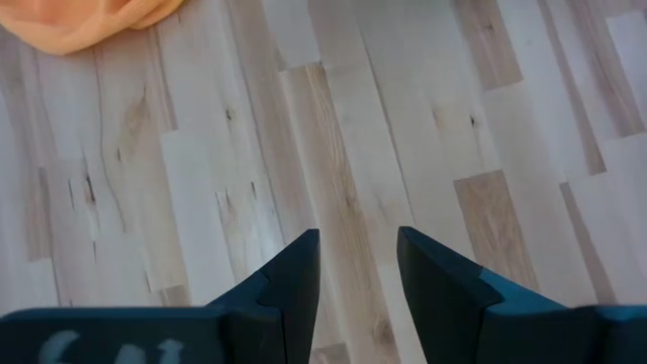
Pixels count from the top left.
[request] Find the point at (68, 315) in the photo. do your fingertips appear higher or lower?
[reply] higher
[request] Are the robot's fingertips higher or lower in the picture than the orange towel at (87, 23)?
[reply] lower
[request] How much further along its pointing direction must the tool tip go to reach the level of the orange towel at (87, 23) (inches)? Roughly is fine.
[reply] approximately 10 inches
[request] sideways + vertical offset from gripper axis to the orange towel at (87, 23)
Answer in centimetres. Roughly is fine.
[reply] 24 centimetres left, then 10 centimetres up
